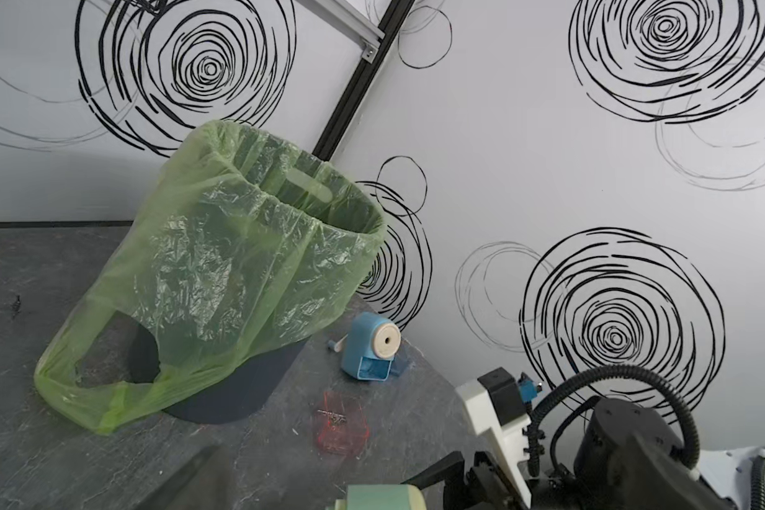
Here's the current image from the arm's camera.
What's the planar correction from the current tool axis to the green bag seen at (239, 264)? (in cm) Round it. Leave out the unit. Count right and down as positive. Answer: [-15, 9]
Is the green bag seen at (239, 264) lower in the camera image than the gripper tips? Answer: no
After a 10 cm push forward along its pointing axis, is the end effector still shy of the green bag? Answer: yes
